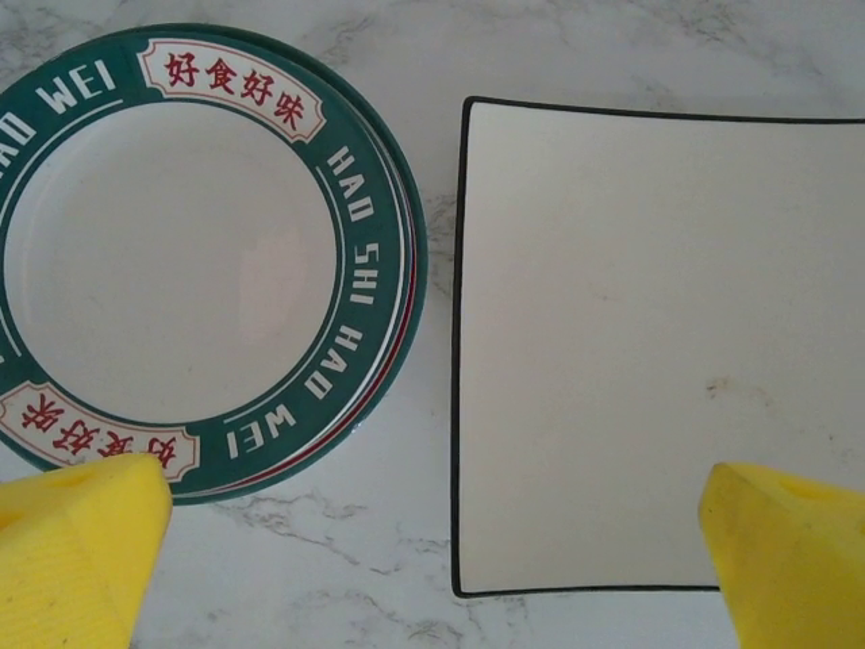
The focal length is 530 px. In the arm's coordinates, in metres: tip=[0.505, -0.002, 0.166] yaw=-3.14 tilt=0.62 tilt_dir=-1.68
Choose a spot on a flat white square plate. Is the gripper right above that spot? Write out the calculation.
Flat white square plate: at (649, 352)
Spot straight below the gripper: (411, 420)
Offset right in the picture: about 0.112 m
Offset up in the picture: about 0.033 m
Picture right, in the arm's axes = (cos(yaw), sin(yaw)) = (cos(-3.14), sin(-3.14)) = (-1.000, -0.002)
Picture up, in the arm's axes = (-sin(yaw), cos(yaw)) = (0.002, -1.000)
Move = offset right * picture right + offset up * picture up = 0.112 * (-1.000, -0.002) + 0.033 * (0.002, -1.000) = (-0.112, -0.033) m
New position = tip + move = (0.505, -0.002) + (-0.112, -0.033) = (0.393, -0.035) m
Distance to move = sqrt((-0.112)^2 + (-0.033)^2) = 0.117 m
Lined up (within 0.02 m)? 0.117 >= 0.02, so no
